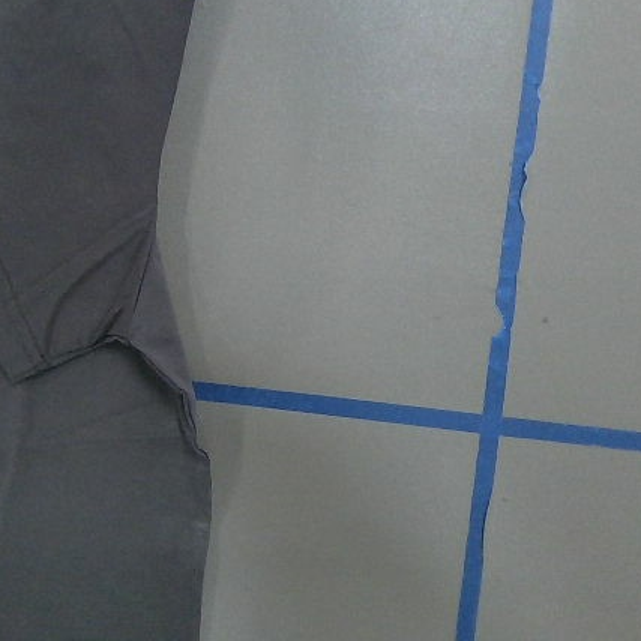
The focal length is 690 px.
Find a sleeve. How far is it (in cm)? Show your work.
Position in the image: (27, 131)
Opposite edges: (23, 379), (37, 2)
Size in the image = √((37 - 23)² + (379 - 2)²) = 377 px
Real size ≈ 19.8 cm
Depth = focal length × real size / size in the image = 690 × 19.8 / 377 = 36.2 cm
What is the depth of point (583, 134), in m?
0.353
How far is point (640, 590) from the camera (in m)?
0.352
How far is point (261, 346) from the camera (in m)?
0.361
